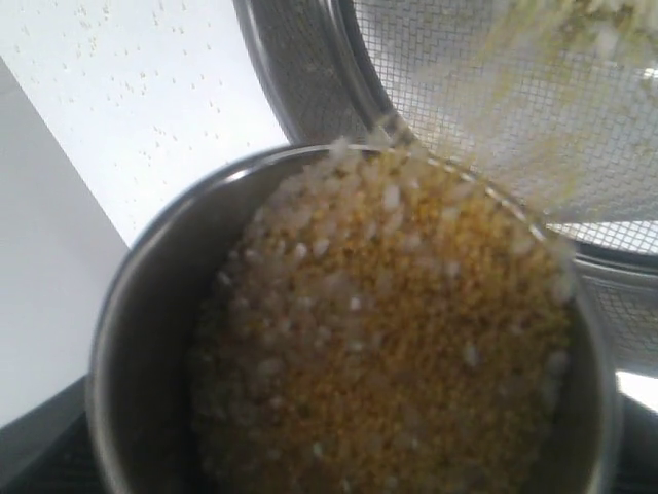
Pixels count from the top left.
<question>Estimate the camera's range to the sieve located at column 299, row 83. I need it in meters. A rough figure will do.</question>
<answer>0.16 m</answer>
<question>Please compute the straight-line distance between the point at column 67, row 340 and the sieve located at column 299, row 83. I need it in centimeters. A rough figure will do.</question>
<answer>78 cm</answer>
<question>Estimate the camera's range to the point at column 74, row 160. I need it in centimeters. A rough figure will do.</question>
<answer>40 cm</answer>
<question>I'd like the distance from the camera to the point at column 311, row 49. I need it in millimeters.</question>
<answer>164 mm</answer>
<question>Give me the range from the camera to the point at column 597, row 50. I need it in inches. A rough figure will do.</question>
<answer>6 in</answer>
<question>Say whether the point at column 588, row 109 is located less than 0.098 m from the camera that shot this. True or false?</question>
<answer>false</answer>
